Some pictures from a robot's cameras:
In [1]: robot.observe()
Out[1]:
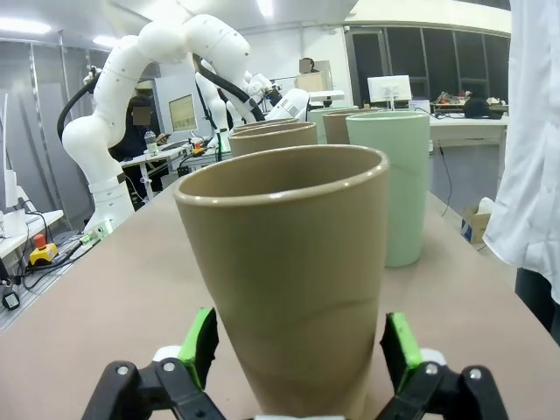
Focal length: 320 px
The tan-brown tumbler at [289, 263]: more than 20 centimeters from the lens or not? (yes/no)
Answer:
No.
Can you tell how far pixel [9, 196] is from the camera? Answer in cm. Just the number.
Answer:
74.9
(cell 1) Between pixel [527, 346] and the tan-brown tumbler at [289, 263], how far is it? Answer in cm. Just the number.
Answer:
22.8
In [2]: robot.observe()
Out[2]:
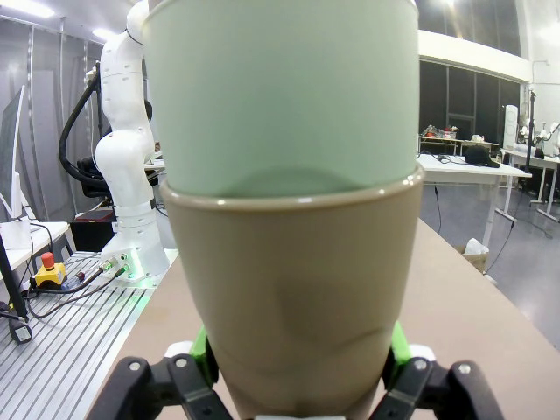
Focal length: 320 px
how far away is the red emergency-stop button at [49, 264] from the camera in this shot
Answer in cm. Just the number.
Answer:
71.9
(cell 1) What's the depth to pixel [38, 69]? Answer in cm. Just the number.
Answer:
280.8
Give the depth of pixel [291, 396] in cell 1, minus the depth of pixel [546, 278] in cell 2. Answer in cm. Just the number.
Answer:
-178.5
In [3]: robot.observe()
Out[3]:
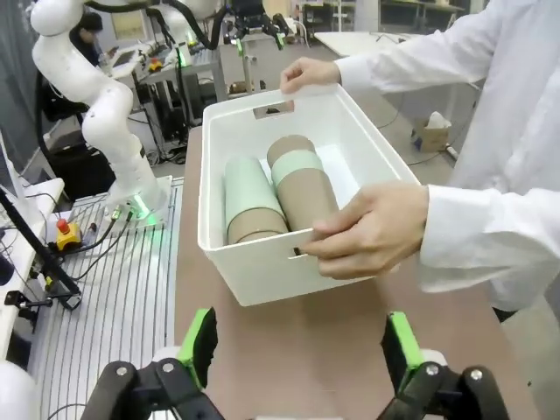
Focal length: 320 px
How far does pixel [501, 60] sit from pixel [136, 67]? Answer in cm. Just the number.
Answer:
250.9
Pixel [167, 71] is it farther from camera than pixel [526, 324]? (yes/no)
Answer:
Yes.
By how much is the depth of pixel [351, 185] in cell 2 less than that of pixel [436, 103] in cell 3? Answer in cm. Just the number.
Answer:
286.7
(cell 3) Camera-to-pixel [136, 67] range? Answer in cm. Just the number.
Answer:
213.1
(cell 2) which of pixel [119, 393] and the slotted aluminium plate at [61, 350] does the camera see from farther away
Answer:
slotted aluminium plate at [61, 350]
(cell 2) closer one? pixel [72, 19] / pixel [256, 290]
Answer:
pixel [256, 290]
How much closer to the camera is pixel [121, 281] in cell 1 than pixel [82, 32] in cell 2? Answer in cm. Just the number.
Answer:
300.5
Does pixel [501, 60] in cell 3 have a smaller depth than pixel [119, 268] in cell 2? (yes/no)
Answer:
Yes.
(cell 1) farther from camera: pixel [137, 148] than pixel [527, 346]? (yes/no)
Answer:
Yes.
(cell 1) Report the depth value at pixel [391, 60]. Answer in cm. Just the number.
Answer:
549.4
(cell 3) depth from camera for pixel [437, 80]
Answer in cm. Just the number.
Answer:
53.0
